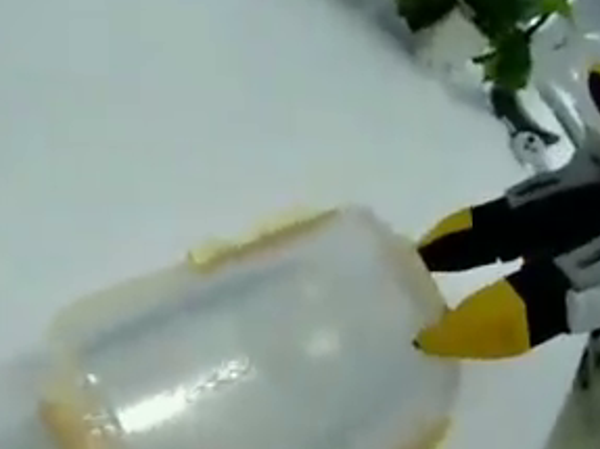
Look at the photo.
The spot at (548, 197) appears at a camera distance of 206 mm.
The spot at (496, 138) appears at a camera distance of 716 mm.
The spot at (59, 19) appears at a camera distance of 266 mm.
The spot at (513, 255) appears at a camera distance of 219 mm.
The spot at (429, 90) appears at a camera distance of 610 mm.
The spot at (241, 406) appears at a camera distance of 184 mm.
